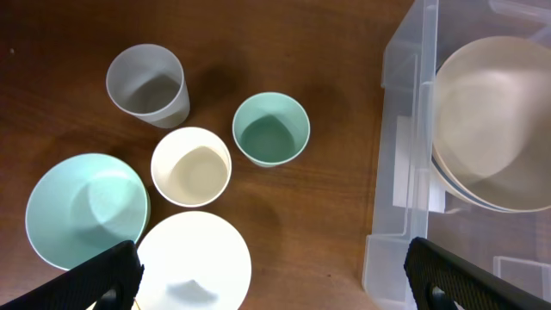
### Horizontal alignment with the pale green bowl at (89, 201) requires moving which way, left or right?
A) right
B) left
B

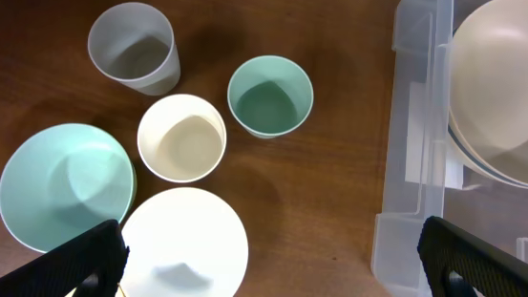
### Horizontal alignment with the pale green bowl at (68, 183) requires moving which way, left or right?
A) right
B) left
B

